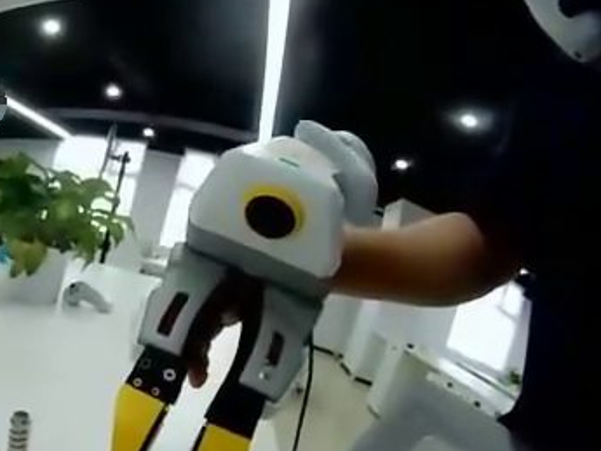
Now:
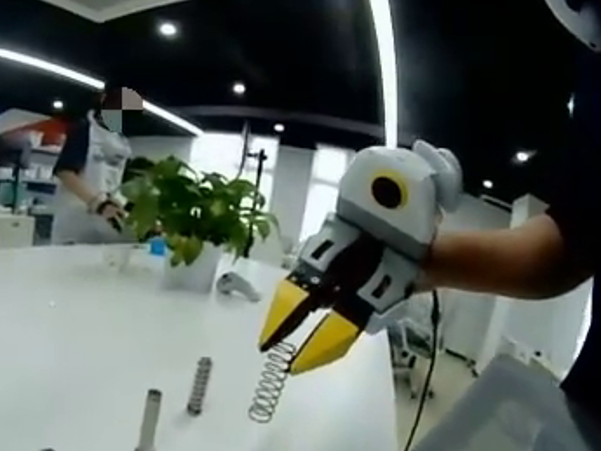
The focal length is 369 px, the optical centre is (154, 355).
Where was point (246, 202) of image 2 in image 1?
[100, 204]
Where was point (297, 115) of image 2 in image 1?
[168, 120]
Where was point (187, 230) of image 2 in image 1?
[29, 235]
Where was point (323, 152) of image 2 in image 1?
[190, 157]
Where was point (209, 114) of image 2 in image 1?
[79, 116]
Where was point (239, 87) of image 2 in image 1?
[113, 90]
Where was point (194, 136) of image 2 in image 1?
[60, 139]
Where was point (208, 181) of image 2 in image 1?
[57, 181]
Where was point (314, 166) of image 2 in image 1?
[180, 171]
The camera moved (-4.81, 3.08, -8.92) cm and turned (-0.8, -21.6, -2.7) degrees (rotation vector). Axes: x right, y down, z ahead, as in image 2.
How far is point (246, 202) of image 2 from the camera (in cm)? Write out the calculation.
In image 1: (100, 204)
Lens distortion: too large to triangulate
Estimated depth ≈ 87.6 cm
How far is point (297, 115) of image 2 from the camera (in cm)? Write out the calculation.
In image 1: (168, 120)
Lens distortion: too large to triangulate
Estimated depth ≈ 376.8 cm
